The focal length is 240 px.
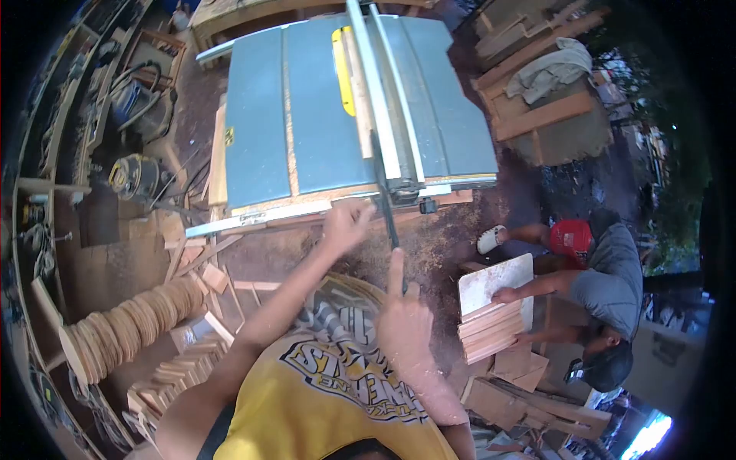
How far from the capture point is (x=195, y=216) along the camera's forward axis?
1.28 meters

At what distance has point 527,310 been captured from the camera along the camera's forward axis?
102.4 centimetres

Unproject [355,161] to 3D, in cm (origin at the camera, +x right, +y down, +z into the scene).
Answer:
(-0.6, -17.4, 49.5)

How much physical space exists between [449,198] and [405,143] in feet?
1.36

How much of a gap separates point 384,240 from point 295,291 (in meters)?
1.03

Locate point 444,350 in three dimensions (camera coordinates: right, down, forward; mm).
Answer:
(636, 803, 1534)

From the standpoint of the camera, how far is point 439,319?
4.893ft

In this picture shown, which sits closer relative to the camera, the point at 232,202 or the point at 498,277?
the point at 232,202

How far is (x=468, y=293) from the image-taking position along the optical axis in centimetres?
101.7

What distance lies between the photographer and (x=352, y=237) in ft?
1.39

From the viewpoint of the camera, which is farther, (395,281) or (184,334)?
(184,334)

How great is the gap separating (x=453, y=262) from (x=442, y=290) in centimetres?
19.2

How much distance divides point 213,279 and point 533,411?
7.669 ft

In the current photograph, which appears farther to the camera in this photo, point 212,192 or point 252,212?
point 212,192

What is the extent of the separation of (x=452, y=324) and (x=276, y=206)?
143.9 centimetres

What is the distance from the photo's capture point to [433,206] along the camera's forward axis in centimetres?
55.7

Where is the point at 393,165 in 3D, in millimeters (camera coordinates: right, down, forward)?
(65, -142, 425)

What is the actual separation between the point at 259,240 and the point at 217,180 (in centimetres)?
64.4

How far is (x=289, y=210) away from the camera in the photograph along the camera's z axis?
50.8 cm

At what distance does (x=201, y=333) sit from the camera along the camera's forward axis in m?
1.15

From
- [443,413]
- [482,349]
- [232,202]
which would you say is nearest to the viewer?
[443,413]

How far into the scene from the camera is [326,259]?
0.42 m

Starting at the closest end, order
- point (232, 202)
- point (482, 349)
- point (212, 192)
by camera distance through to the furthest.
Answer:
point (232, 202), point (212, 192), point (482, 349)
